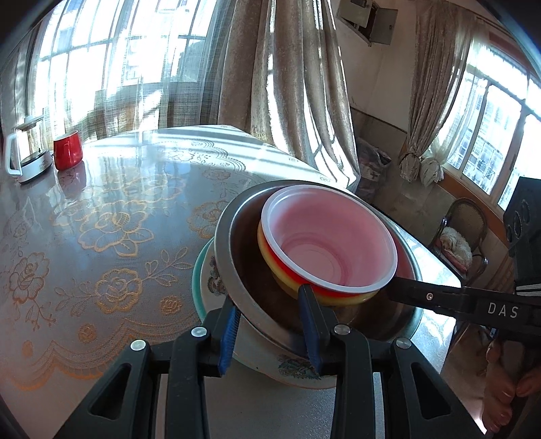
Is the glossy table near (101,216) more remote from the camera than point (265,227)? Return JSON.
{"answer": true}

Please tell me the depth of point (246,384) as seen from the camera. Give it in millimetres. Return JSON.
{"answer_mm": 134}

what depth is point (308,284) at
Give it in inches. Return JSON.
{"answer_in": 4.6}

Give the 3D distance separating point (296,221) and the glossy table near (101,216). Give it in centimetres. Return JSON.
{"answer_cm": 27.8}

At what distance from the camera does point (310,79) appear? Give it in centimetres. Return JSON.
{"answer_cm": 86.8}

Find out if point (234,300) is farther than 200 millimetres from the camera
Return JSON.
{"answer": false}

